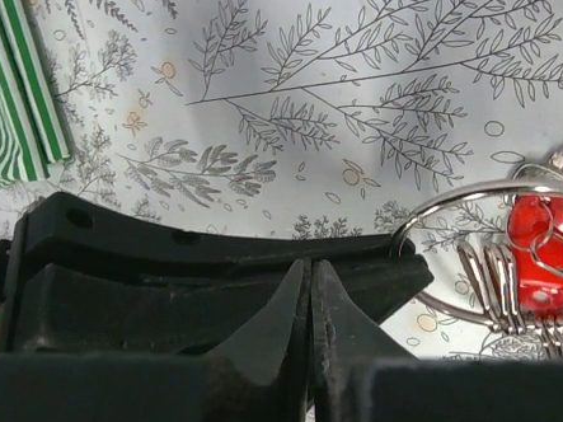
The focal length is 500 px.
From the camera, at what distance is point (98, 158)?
305 millimetres

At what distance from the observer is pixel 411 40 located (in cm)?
17.4

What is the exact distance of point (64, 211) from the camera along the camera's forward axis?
14.5cm

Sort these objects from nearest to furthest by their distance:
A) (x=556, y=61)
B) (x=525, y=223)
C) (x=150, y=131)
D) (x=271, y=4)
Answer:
(x=556, y=61), (x=525, y=223), (x=271, y=4), (x=150, y=131)

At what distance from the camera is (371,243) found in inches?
6.65

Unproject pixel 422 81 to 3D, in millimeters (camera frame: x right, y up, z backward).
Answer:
(51, 47, -177)

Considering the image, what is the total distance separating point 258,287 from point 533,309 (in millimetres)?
108

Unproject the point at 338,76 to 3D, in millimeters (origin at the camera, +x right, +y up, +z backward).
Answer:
(23, 53, -195)

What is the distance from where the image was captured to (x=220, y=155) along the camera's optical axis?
24.7cm

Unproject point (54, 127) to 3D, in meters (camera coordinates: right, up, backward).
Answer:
(-0.134, 0.049, -0.301)

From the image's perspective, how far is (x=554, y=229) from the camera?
0.551 feet

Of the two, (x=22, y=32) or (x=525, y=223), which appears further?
(x=22, y=32)

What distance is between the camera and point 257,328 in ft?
0.30

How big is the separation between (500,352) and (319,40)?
14.6 cm

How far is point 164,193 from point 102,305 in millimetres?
158

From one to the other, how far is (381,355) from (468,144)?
12.0 cm

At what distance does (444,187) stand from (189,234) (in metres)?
0.10

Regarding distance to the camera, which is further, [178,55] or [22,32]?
[22,32]

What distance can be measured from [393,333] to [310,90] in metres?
0.12

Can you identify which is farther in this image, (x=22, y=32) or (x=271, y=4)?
(x=22, y=32)

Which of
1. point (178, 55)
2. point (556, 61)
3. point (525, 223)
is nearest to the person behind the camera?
point (556, 61)

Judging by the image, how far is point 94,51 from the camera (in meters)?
0.27

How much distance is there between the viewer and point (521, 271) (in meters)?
0.18
